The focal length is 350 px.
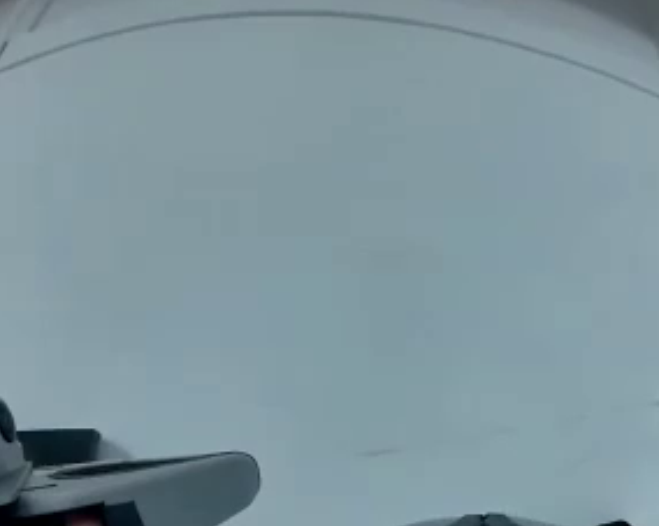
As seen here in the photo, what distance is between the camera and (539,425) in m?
0.59

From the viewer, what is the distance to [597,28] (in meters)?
1.03

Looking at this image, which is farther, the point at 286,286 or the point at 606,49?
the point at 606,49

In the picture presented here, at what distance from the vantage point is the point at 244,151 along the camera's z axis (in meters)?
0.81

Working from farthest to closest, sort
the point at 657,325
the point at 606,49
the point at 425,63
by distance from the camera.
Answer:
the point at 606,49 > the point at 425,63 > the point at 657,325

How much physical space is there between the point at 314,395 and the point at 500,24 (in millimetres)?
1158

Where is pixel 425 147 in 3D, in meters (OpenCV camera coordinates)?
(0.205, -0.274, 0.804)

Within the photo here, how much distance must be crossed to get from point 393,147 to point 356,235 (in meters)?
0.23

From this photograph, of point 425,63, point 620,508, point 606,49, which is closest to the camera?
point 620,508

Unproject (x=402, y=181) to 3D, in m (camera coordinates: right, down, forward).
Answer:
(0.150, -0.180, 0.777)

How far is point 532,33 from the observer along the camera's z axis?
938 mm

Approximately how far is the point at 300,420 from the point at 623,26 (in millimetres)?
1843

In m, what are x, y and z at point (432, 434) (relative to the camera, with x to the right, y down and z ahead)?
(0.181, 0.330, 0.608)

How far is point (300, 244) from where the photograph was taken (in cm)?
74.3

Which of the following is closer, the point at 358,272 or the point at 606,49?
the point at 358,272

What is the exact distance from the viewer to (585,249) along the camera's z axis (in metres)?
0.71

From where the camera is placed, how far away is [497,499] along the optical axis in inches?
21.59

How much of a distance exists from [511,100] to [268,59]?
62.4 cm

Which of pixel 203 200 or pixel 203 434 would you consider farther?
pixel 203 200

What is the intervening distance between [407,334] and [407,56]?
0.72 meters

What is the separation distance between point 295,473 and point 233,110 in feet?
2.54

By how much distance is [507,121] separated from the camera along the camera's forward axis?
0.83 m

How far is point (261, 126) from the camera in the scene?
2.728ft
